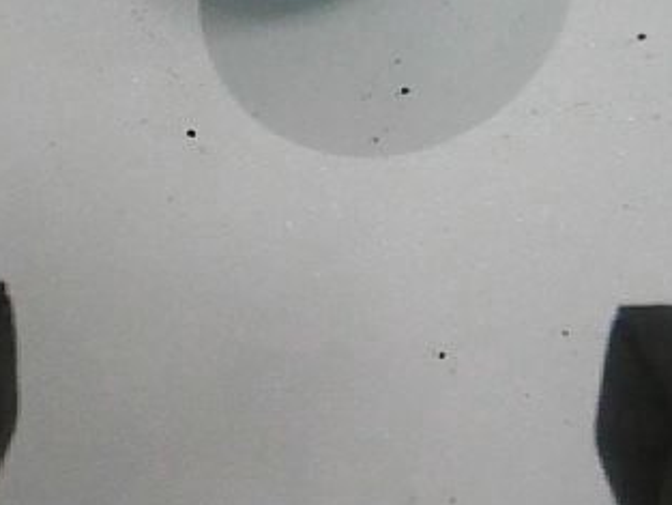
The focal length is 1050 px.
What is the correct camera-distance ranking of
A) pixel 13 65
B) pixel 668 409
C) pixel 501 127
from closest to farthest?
pixel 668 409
pixel 501 127
pixel 13 65

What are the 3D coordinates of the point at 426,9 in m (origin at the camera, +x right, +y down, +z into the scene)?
(0.031, -0.084, 0.358)

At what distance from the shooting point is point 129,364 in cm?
36.0

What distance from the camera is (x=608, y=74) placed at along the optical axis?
13.25 inches

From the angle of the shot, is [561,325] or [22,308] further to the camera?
[22,308]

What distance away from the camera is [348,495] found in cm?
33.3

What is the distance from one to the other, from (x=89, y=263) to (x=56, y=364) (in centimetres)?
3.6

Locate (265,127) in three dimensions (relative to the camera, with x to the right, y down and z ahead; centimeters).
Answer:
(-2.5, -4.3, 36.5)

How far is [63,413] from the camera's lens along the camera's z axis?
0.363m

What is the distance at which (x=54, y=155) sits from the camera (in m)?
0.386

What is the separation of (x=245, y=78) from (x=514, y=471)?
159 millimetres

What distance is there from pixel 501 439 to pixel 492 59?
0.122 meters

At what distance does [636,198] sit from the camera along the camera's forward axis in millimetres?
327

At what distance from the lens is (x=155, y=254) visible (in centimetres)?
36.6

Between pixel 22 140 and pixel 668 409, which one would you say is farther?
pixel 22 140

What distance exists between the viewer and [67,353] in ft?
1.206

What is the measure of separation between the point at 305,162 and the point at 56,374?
0.366 feet

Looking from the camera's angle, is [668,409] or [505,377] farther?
[505,377]

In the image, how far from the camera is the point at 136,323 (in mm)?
363

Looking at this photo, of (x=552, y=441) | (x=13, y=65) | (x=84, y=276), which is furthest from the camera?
(x=13, y=65)

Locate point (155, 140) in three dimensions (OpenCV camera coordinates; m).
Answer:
(-0.065, -0.040, 0.376)

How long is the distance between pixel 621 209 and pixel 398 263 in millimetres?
72

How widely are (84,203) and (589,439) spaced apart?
189 mm
